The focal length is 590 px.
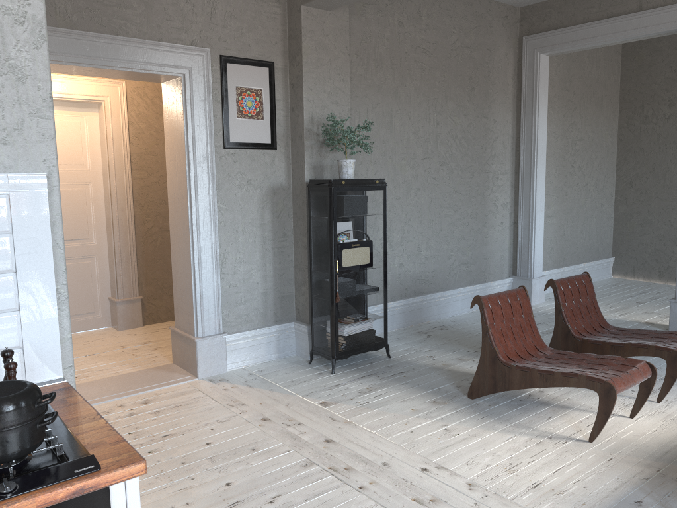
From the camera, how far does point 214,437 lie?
339 cm

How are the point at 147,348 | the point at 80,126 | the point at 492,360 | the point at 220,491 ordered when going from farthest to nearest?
1. the point at 80,126
2. the point at 147,348
3. the point at 492,360
4. the point at 220,491

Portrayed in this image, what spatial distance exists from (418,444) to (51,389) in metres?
2.05

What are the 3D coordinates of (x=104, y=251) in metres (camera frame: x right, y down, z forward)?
(-2.56, -0.02, 5.77)

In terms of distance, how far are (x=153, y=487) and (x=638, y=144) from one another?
743cm

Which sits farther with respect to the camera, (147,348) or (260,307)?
(147,348)

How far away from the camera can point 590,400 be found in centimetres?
388

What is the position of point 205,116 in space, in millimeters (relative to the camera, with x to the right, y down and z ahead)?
(-1141, -993, 4217)

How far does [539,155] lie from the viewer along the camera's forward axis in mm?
6492

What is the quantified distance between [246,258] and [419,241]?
75.7 inches

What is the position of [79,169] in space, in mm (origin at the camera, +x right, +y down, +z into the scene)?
(-2701, -799, 5554)

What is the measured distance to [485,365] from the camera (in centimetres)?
380

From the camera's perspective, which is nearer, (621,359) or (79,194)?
(621,359)

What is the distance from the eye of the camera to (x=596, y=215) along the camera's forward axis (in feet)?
26.2

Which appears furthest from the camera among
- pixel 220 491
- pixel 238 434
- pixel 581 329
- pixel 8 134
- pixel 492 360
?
pixel 581 329

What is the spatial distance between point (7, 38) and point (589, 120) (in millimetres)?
7196

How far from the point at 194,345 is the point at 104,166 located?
7.72 ft

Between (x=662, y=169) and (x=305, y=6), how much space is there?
217 inches

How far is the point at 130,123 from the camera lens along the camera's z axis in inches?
222

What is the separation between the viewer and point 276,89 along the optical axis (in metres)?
4.60

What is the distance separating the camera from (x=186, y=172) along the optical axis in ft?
13.8

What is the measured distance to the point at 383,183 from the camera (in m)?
4.60

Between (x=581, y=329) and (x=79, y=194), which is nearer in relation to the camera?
(x=581, y=329)
